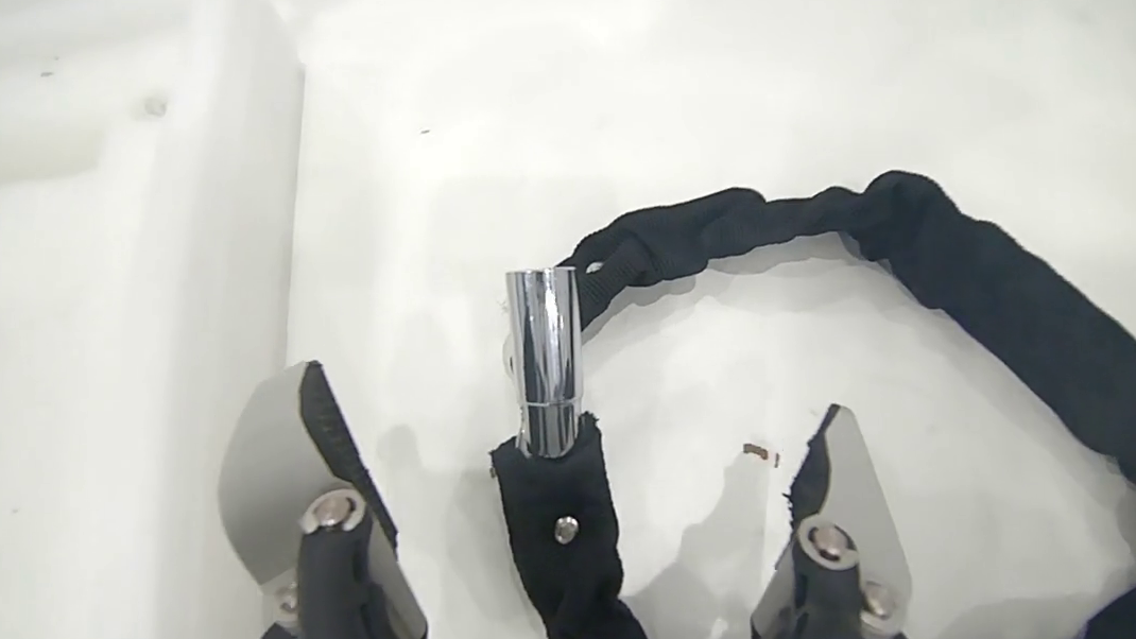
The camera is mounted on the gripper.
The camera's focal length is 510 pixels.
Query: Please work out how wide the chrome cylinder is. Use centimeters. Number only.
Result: 1.8
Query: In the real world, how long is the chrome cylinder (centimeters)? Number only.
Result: 4.7
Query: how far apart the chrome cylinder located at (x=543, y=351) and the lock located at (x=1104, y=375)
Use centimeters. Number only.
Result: 16.3
